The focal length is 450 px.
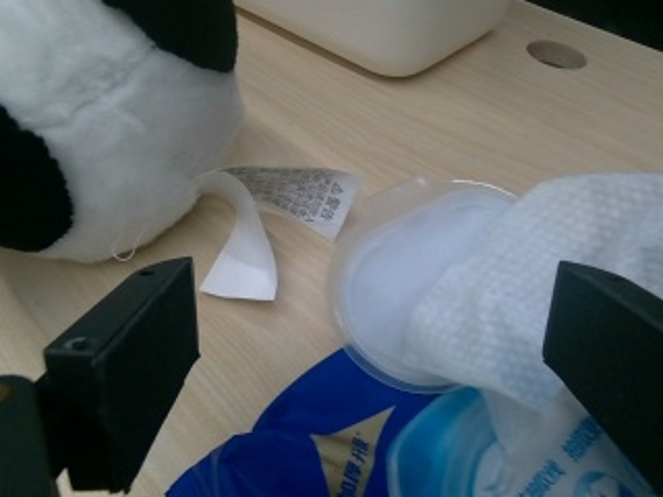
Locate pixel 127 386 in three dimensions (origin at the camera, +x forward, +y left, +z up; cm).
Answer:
(6.9, 3.1, -2.1)

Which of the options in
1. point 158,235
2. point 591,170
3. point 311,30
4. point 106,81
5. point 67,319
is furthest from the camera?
point 311,30

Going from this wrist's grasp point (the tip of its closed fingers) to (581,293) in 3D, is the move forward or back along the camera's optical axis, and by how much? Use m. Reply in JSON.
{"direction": "back", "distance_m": 0.026}

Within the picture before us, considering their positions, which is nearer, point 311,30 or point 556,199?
point 556,199

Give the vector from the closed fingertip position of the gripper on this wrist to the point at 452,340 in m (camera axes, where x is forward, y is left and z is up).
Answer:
(0.021, -0.028, -0.021)

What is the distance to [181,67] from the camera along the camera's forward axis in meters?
0.169

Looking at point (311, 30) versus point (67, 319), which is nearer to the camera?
point (67, 319)

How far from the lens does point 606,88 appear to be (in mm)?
343

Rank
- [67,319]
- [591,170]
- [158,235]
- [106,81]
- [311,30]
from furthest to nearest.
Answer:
[311,30] → [591,170] → [158,235] → [67,319] → [106,81]

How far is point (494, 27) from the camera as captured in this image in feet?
1.312

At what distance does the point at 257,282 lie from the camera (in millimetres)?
201

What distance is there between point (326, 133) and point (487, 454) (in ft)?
0.668

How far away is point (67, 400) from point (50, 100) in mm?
122

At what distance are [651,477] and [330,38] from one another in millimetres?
319

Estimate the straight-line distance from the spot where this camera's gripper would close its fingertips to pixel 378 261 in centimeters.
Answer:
4.3

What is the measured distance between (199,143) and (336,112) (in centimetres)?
12.4

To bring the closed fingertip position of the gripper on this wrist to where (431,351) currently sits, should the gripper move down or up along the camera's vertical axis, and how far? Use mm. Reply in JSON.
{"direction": "down", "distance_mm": 23}

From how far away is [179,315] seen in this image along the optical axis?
0.294 feet

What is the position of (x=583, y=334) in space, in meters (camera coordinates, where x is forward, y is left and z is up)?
(0.085, -0.048, -0.016)

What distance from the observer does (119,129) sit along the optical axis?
162mm

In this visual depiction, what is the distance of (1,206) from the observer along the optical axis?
0.153 meters

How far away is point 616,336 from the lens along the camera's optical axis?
0.077m

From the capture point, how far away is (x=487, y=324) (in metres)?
0.138

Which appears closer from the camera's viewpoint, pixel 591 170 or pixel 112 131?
pixel 112 131

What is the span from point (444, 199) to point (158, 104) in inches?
4.43

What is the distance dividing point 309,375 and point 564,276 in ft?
0.253

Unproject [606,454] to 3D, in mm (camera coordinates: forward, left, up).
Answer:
(102, -62, -47)
